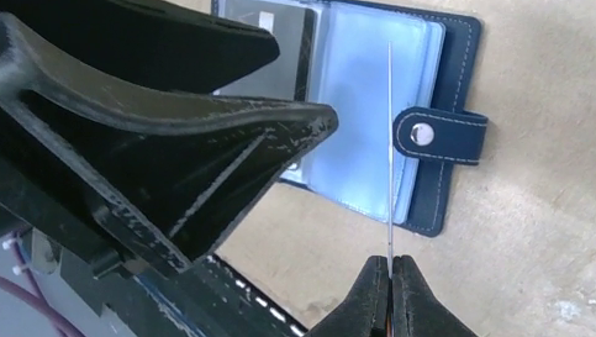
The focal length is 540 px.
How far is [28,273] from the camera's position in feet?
1.826

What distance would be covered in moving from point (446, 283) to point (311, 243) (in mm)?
88

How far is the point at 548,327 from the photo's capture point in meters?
0.221

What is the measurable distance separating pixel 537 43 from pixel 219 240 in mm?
149

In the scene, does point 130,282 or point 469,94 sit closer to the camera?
point 469,94

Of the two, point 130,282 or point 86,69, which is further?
point 130,282

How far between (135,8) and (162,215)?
7.7cm

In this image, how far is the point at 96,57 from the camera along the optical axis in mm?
212

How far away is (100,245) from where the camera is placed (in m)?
0.187

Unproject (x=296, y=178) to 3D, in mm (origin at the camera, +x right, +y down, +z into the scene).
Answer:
(0, 6, 306)

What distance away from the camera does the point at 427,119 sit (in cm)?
22.2

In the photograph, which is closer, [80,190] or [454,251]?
[80,190]

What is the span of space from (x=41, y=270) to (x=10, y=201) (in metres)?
0.418

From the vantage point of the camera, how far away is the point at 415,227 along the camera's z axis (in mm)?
256

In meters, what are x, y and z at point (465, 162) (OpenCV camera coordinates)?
(0.074, -0.003, 0.229)

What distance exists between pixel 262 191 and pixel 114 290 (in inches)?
11.55

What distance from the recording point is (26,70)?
0.406 ft

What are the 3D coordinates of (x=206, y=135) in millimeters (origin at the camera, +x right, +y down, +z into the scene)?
(-28, -10, 180)

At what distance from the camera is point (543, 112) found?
0.213 metres

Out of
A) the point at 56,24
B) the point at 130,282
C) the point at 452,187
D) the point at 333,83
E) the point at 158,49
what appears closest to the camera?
the point at 56,24

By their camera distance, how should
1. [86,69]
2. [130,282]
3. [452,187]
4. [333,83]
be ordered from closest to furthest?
[86,69] < [452,187] < [333,83] < [130,282]

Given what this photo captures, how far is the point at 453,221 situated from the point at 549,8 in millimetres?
103

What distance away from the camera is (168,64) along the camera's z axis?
0.227 m
